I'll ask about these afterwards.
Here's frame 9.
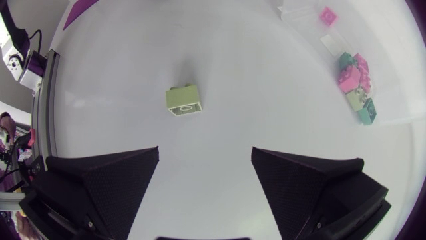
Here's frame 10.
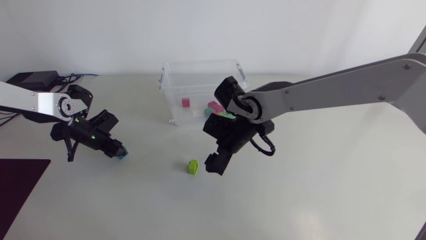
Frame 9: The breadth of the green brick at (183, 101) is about 3 centimeters.
